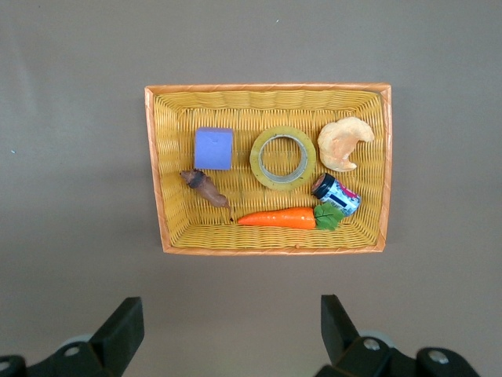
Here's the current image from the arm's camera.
Operator: I'd like to know the width of the tape.
Options: 10.8 centimetres | 6.3 centimetres
Robot: 10.8 centimetres
